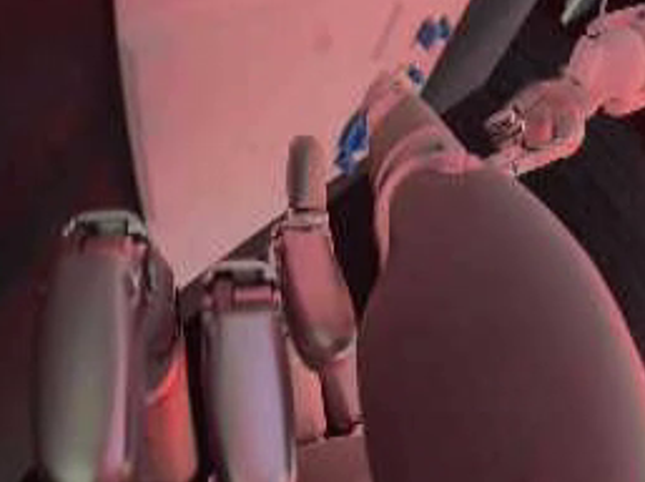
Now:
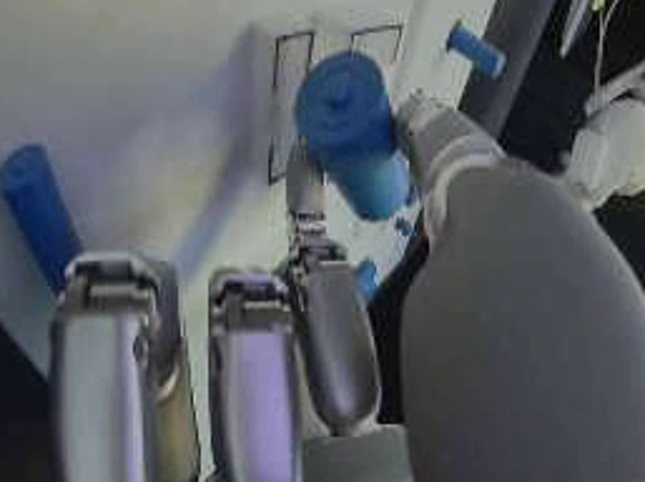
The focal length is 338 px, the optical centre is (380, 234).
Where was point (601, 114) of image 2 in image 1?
[601, 35]
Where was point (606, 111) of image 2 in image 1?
[605, 34]
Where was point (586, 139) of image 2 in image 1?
[584, 45]
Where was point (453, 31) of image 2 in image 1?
out of view
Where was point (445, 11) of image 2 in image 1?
out of view
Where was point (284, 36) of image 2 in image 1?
out of view
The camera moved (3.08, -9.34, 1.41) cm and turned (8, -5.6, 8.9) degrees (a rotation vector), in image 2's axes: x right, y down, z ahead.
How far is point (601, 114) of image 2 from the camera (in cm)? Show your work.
Same point in image 1: (601, 35)
Lens distortion: too large to triangulate
Estimated depth: about 33.3 cm
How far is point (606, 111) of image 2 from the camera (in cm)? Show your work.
Same point in image 1: (605, 34)
Lens distortion: too large to triangulate
Estimated depth: about 32.9 cm
